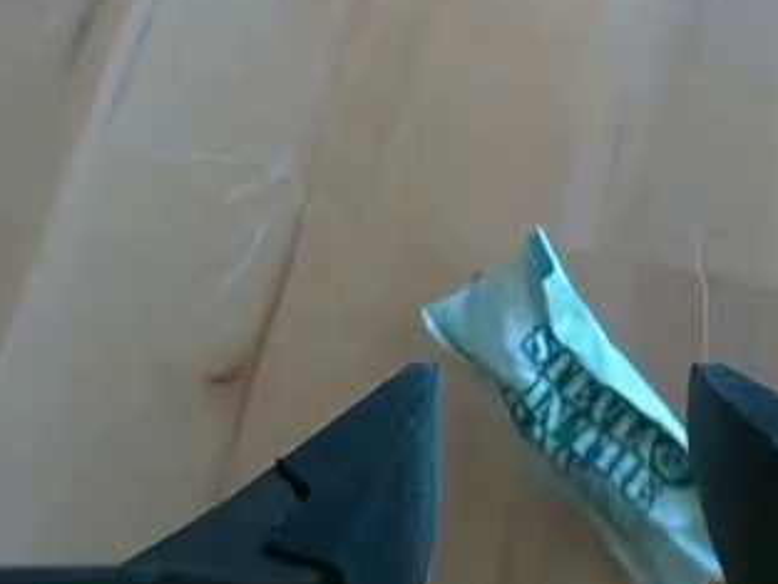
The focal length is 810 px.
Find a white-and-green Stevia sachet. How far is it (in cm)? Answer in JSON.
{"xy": [518, 324], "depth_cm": 12.1}
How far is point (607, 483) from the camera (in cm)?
11.7
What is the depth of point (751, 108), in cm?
14.0
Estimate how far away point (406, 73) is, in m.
0.146
